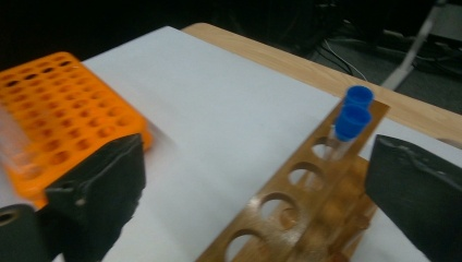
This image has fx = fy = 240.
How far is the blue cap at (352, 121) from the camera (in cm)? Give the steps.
Actual size ≈ 2.2 cm
Endpoints: (343, 140), (360, 106)
Apparent size = √((360 − 343)² + (140 − 106)²) = 38 px
Depth = focal length × actual size / apparent size = 240 × 2.2 / 38 = 13.9 cm
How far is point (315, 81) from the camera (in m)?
0.401
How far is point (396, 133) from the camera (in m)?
0.287
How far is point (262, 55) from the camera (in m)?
0.469
